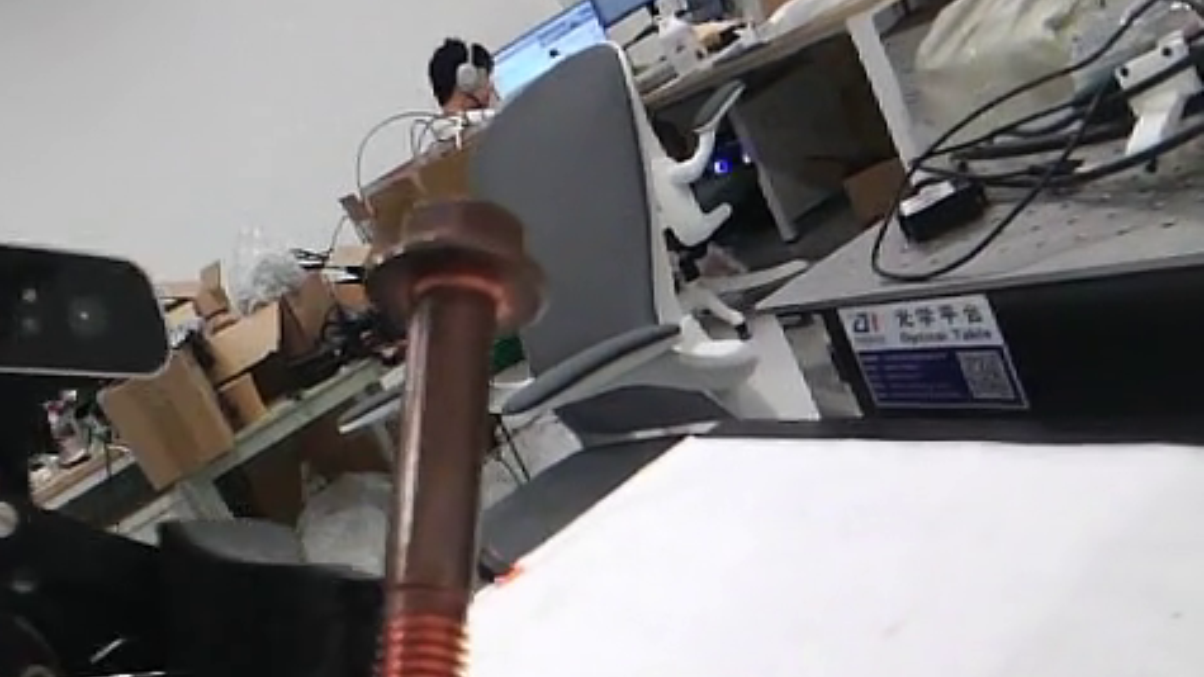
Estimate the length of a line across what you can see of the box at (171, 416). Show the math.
Real span ≈ 13.3 cm
Opposite edges: (128, 443), (213, 392)
Span in the image = √((213 - 128)² + (443 - 392)²) = 99 px
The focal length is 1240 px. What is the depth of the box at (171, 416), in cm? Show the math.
Distance from the camera = focal length · real span / span in the image = 1240 · 13.3 / 99 = 166.6 cm
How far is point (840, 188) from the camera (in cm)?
282.4
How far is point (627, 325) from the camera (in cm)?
136.0
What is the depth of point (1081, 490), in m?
0.533
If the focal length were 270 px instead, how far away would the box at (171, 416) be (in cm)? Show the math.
Distance from the camera = focal length · real span / span in the image = 270 · 13.3 / 99 = 36.3 cm
